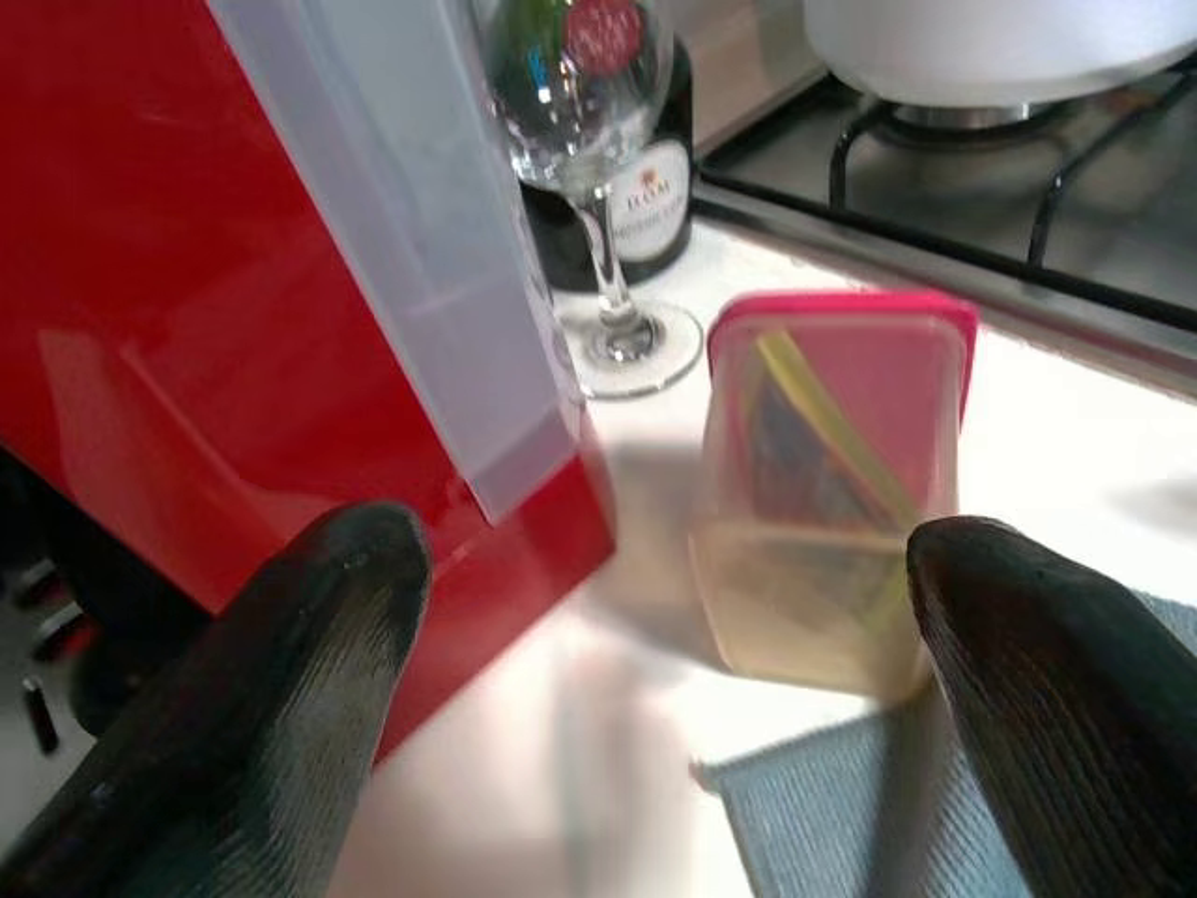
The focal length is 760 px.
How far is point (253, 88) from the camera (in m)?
0.120
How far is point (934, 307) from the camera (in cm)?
18.5
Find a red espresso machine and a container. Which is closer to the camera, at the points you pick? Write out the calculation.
Red espresso machine: at (275, 298), depth ≈ 13.9 cm
Container: at (836, 388), depth ≈ 19.1 cm
Depths: 13.9 < 19.1
Closer to the camera: red espresso machine
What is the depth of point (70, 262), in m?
0.115
